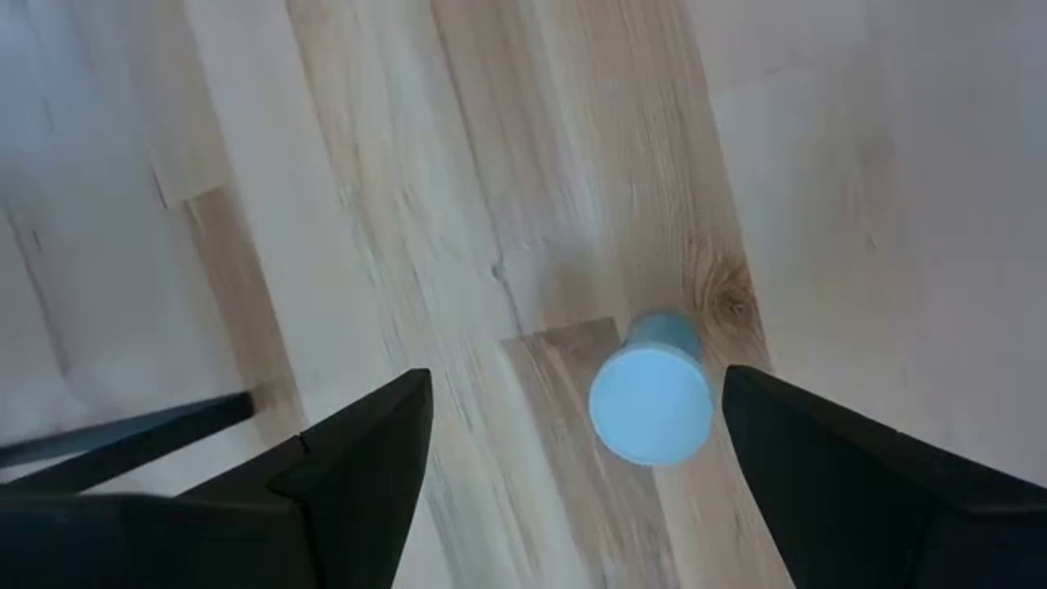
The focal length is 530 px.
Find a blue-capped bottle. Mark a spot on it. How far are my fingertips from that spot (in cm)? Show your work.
Where the fingertips would meet: pixel (577, 393), depth ~ 11.0 cm
Blue-capped bottle: pixel (653, 403), depth ~ 11.2 cm
Forward = object depth - fingertip depth = 11.2 - 11.0 = 0.2 cm
Right of the fingertips ~ 1.6 cm
Down from the fingertips ~ 0.3 cm
Straight-line distance = sqrt(forward**2 + right**2 + down**2) = sqrt(0.2**2 + 1.6**2 + 0.3**2) = 1.6 cm
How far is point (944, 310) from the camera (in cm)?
14.9
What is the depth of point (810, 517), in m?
0.079
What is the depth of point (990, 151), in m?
0.140
